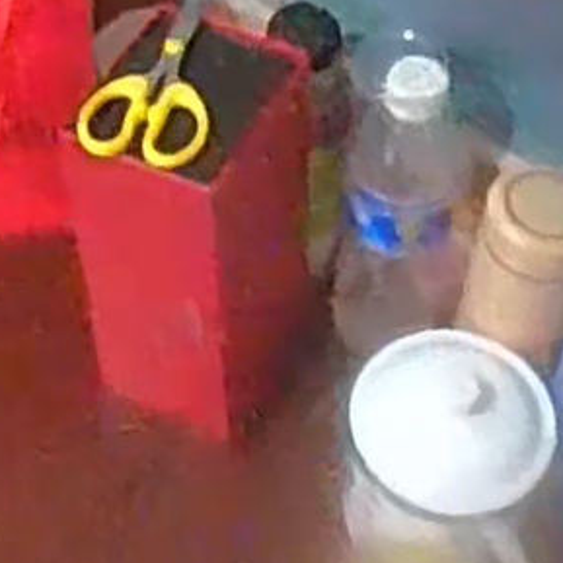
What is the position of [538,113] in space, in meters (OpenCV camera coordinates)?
(0.134, -0.087, 0.720)

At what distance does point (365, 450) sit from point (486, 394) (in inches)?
2.66

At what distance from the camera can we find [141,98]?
67.7 centimetres

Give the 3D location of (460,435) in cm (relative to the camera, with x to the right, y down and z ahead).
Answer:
(8.9, 7.6, 70.5)

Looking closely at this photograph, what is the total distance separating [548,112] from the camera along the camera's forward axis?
0.713 metres

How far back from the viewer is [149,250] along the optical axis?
0.868 metres

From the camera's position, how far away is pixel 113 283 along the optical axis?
0.879m

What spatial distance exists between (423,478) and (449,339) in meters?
0.074

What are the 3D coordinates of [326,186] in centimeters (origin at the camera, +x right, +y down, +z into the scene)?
(2.6, -5.4, 79.3)

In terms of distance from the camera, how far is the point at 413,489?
711 millimetres

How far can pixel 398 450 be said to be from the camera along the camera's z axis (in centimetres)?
71.4

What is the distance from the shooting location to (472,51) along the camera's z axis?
0.724 m

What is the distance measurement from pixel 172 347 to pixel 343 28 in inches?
9.50

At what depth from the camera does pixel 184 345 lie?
88.5 cm

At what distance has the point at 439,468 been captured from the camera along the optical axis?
70.7cm
